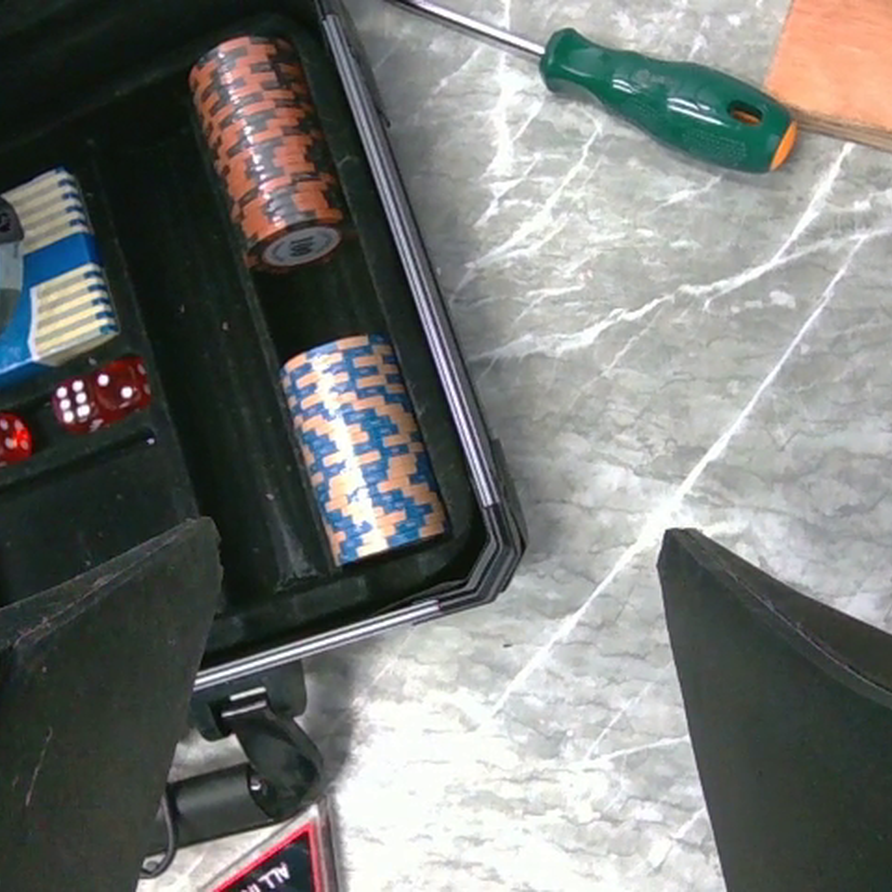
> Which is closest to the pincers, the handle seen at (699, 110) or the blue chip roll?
The blue chip roll
